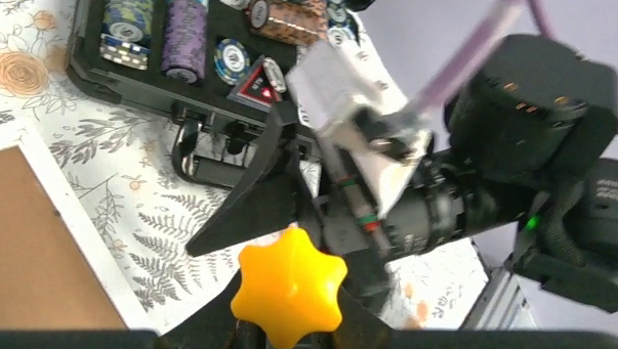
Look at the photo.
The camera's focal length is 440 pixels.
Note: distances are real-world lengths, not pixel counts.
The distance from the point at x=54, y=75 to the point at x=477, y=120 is 0.345 m.
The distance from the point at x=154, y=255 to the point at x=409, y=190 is 0.252 m.
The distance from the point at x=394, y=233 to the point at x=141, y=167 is 0.268 m.
